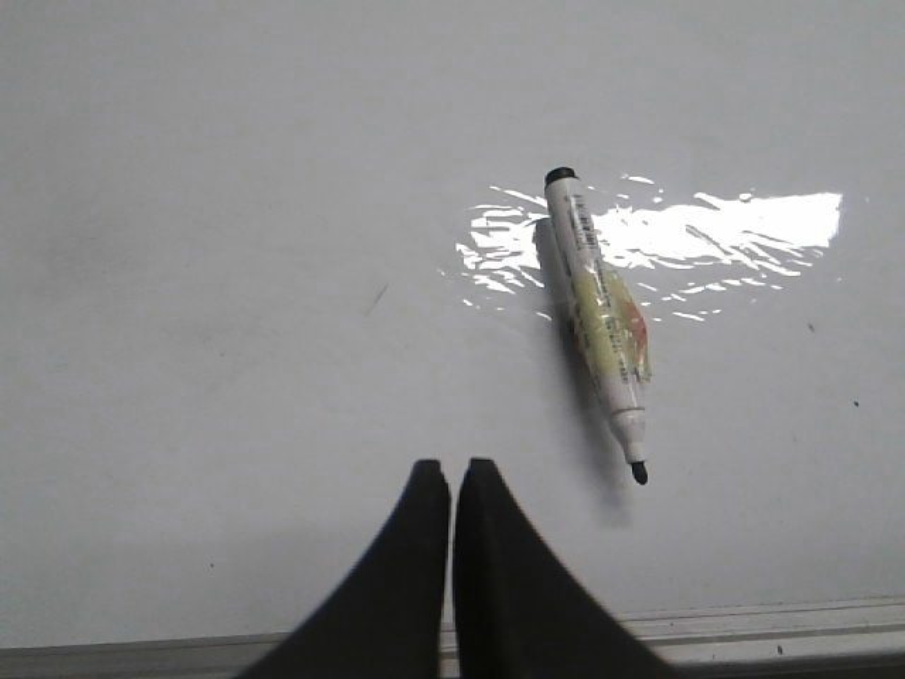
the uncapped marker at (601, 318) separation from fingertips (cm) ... 16.1
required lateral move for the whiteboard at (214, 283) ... left
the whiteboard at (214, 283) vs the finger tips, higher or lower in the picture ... higher
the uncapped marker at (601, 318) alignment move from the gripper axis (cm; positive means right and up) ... (5.9, -2.3)
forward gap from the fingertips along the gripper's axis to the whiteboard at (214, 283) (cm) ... 18.7
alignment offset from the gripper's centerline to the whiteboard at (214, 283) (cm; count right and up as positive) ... (-9.9, -2.2)
